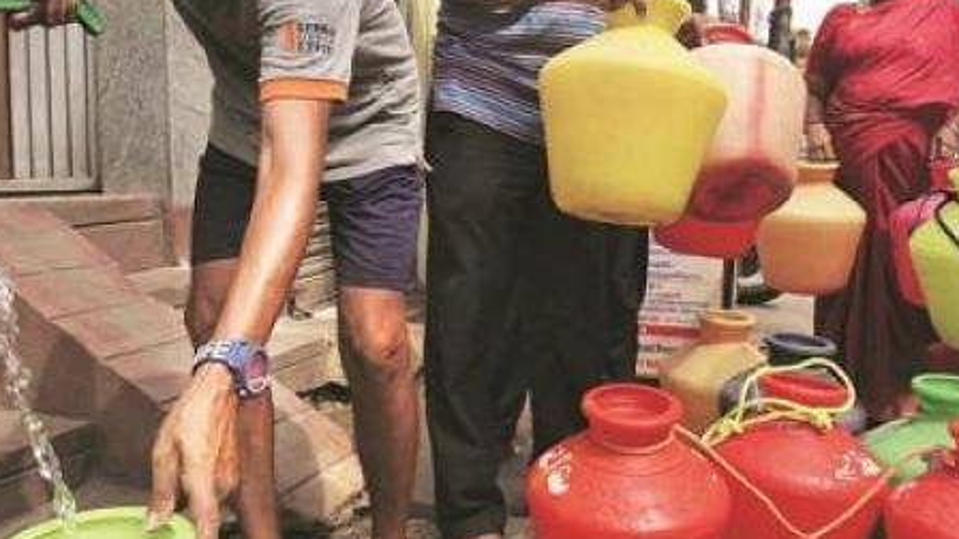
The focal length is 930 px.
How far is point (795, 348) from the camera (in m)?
3.13
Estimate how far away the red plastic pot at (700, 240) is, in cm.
324.5
